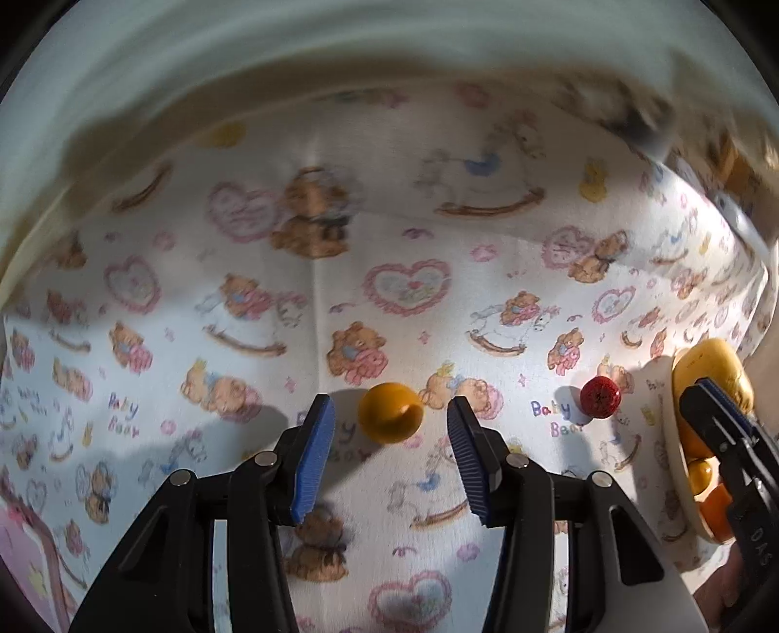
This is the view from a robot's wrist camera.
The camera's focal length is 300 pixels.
[request] What's the small orange fruit near column 391, row 412's width, in cm? Round it.
[reply] About 3 cm
[request] Depth estimate for the small red fruit near column 600, row 396, please. Report lengths in cm. Round it.
[reply] About 15 cm
[request] How far do you reckon the small red fruit near column 600, row 396 is from the small orange fruit near column 391, row 412, in cm? Round it.
[reply] About 13 cm
[request] Depth of the small orange fruit near column 391, row 412 from the viewer, in cm? Round it.
[reply] About 12 cm
